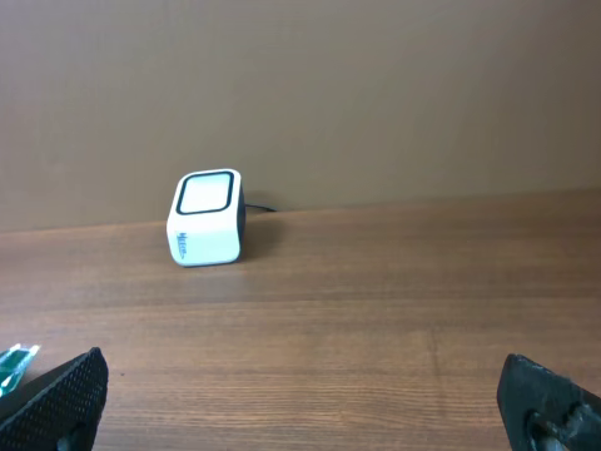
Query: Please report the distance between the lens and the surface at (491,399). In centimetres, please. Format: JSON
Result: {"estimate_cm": 29.4}
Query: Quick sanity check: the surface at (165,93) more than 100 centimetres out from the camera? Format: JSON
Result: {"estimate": false}
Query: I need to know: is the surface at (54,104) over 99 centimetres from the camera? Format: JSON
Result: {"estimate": false}
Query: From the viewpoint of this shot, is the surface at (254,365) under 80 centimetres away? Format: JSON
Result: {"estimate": true}
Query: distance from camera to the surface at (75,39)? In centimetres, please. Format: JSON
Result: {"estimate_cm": 55.8}
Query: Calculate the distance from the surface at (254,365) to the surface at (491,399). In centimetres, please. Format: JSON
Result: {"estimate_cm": 18.9}
